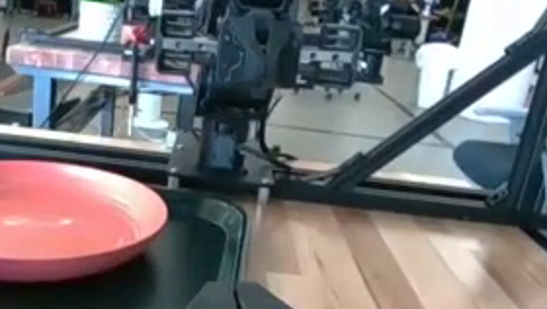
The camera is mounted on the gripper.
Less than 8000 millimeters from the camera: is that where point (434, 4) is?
Yes.
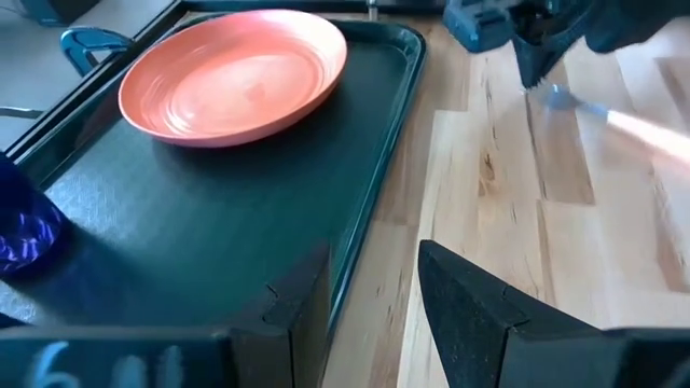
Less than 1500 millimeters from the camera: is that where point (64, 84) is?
No.
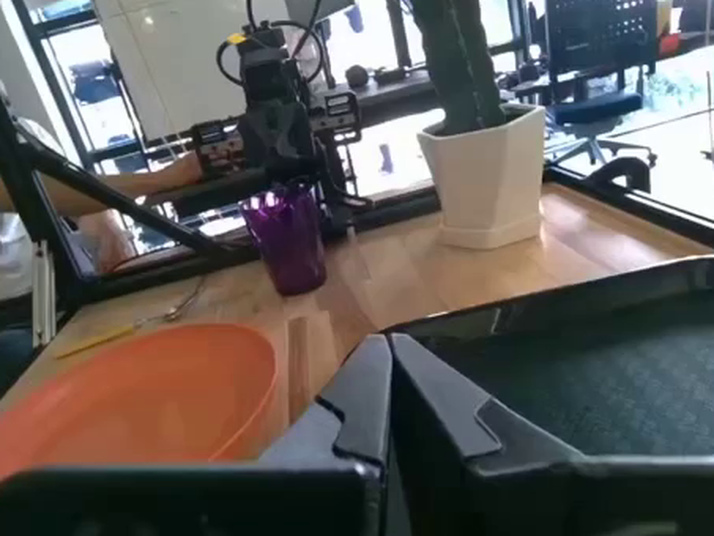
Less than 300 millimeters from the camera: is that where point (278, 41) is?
No.
